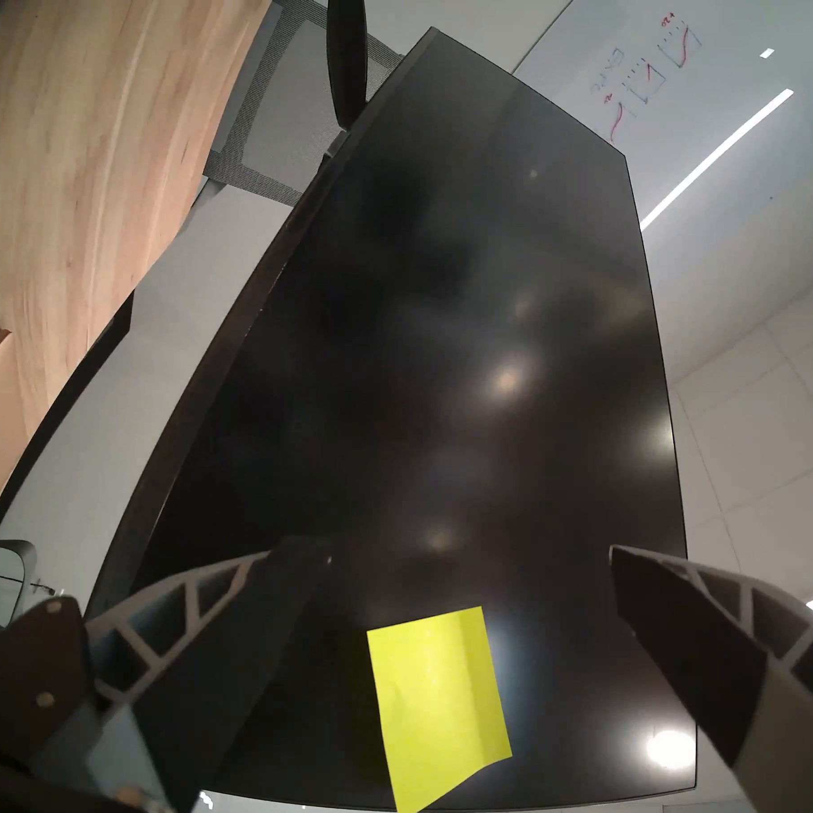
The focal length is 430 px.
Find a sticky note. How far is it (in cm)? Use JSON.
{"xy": [438, 705], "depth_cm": 18.8}
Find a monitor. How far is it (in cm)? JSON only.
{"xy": [429, 371], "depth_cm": 27.6}
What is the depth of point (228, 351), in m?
0.21
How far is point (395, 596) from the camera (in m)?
0.21
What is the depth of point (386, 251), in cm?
29.9
